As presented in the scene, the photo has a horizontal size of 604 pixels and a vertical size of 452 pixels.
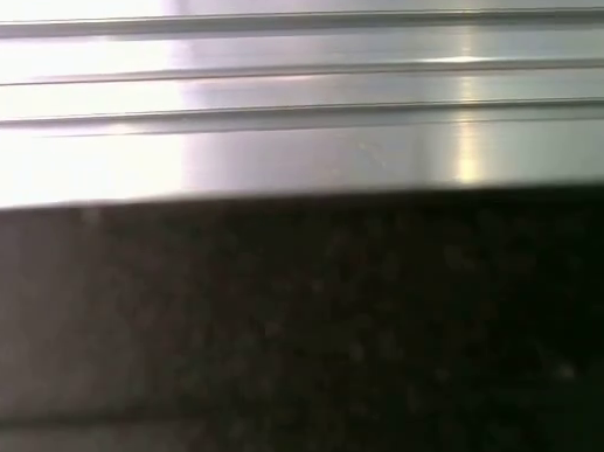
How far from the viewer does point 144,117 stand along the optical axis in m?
0.20

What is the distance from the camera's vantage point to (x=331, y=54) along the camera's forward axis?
19.5cm

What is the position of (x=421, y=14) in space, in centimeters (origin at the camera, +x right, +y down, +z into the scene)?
(5.1, -9.1, 19.5)

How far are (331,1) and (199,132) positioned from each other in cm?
7.8

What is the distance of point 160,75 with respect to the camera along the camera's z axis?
195 millimetres

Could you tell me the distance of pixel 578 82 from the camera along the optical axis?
0.638ft

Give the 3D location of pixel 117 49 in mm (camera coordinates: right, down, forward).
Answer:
(-76, -73, 195)

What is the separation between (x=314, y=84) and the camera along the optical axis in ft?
0.64

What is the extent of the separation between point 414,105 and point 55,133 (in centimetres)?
15.0

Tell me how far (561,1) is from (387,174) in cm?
10.9

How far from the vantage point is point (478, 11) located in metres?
0.20

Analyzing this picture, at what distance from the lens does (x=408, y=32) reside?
195mm

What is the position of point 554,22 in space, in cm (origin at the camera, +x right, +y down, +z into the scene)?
(11.1, -8.9, 19.5)

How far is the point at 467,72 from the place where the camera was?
195 millimetres

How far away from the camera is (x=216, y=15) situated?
0.20 meters

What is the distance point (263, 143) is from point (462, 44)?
3.75 inches

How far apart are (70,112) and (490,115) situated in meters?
0.18
